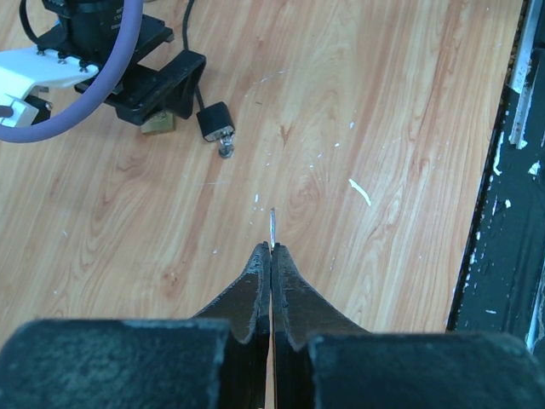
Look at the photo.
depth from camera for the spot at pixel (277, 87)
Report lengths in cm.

40.5 cm

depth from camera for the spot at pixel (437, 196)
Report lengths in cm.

36.3 cm

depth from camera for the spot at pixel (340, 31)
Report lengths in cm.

40.7 cm

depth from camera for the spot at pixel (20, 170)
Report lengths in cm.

43.1 cm

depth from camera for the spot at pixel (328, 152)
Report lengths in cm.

38.6 cm

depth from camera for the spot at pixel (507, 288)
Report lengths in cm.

34.0 cm

